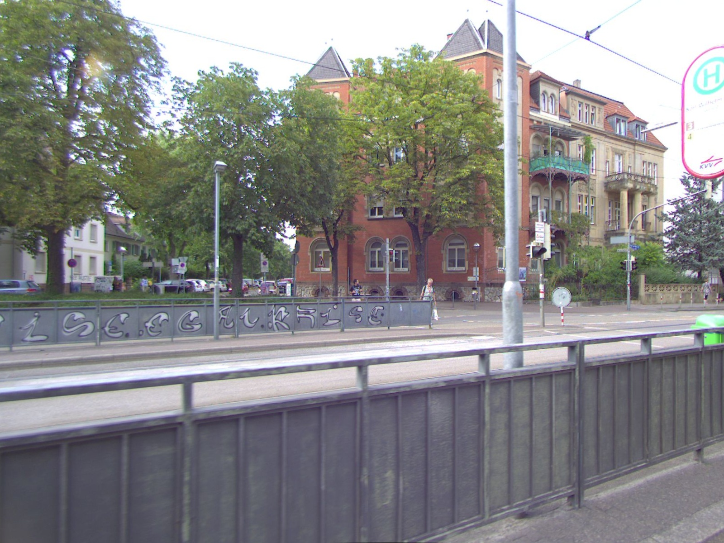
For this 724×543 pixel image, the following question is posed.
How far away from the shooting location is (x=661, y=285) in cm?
3075

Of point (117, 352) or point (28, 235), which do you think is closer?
point (117, 352)

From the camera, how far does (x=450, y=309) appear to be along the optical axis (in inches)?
857

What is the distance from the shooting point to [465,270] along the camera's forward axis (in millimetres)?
31091

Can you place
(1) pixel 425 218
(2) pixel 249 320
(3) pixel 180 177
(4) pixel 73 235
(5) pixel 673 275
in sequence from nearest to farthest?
(2) pixel 249 320
(3) pixel 180 177
(1) pixel 425 218
(5) pixel 673 275
(4) pixel 73 235

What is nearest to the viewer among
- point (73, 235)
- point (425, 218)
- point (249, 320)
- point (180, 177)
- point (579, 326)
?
point (249, 320)

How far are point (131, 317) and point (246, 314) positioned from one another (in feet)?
8.08

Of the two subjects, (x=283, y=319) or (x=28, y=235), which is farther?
(x=28, y=235)

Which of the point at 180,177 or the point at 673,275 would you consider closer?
the point at 180,177

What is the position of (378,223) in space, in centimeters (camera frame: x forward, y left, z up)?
(3468, -129, 361)

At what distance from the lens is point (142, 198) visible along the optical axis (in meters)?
20.1

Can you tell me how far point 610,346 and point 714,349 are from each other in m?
6.74

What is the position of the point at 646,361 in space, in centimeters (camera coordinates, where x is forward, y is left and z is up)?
(764, -510, -154)

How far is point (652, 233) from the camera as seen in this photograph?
122 feet

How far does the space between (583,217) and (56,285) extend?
3311 cm

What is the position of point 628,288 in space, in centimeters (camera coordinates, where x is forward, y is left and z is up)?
(2945, -1837, -114)

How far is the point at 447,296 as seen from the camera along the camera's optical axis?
31308 millimetres

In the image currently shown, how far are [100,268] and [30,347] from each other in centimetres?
4274

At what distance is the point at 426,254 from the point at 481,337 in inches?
866

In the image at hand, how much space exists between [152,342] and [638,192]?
43.1 metres

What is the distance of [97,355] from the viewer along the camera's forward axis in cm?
811

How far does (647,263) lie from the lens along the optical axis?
30683 millimetres

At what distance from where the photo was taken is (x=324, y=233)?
32.5 meters
